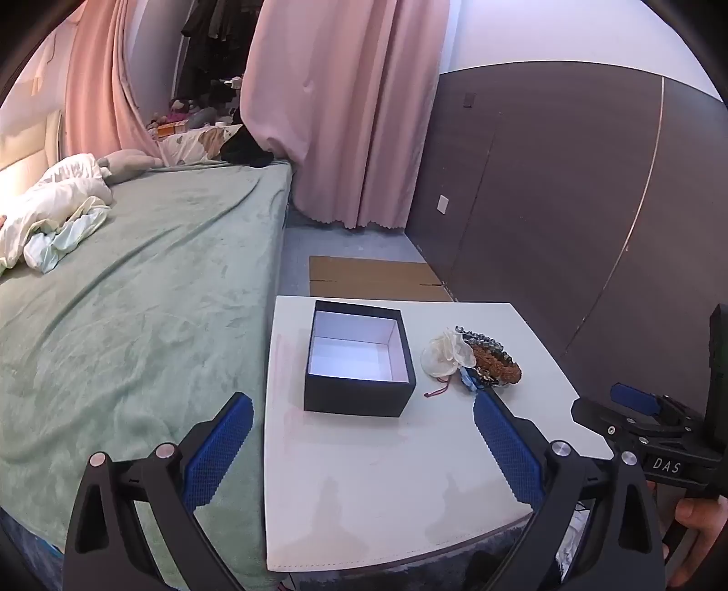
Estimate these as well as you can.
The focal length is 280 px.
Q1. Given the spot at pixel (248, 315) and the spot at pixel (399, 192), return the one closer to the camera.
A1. spot at pixel (248, 315)

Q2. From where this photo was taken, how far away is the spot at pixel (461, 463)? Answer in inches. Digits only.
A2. 9.6

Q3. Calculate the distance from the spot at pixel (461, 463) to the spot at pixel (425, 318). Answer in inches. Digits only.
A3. 9.3

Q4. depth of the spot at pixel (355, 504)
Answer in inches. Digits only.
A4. 7.8

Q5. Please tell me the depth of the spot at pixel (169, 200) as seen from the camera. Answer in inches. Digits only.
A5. 28.9

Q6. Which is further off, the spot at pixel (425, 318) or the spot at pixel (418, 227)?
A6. spot at pixel (418, 227)

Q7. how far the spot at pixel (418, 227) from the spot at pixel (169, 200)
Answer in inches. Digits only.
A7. 55.8

